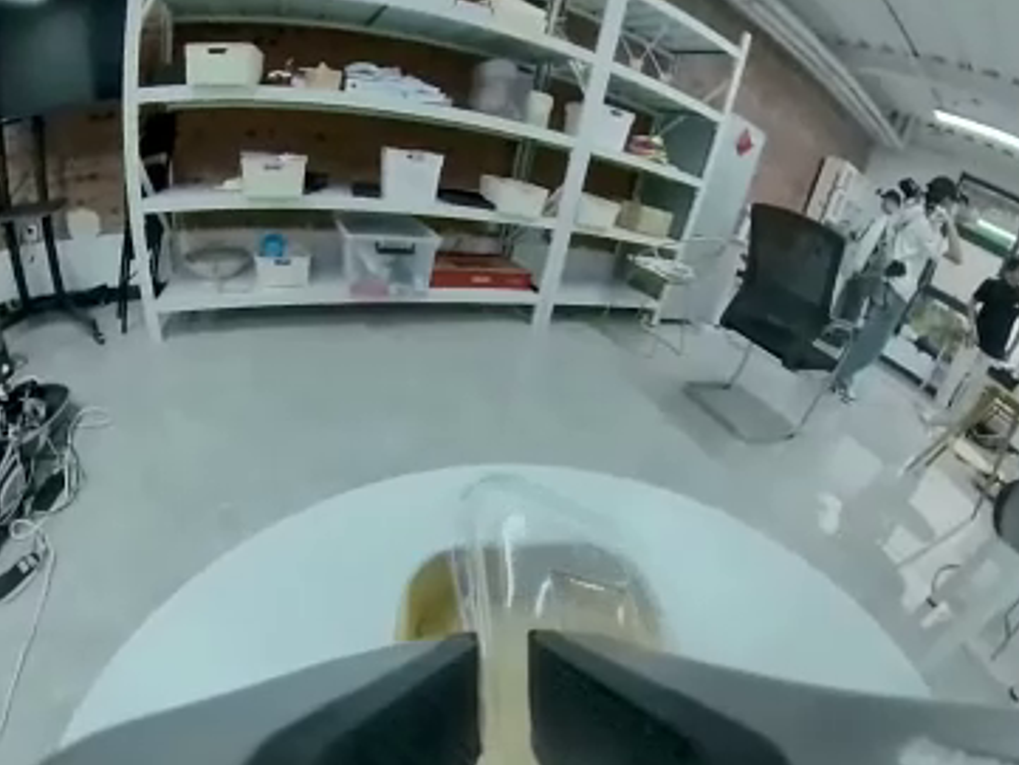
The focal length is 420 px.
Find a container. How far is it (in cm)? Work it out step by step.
Location: (388, 255)
Opposite edges: (345, 254), (436, 254)
Size in pixels = 436 − 345 = 91 px
Actual size ≈ 39.1 cm
Depth = focal length × actual size / size in pixels = 420 × 39.1 / 91 = 180.5 cm
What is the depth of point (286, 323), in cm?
187.3
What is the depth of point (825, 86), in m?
2.79
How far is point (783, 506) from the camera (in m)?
1.46
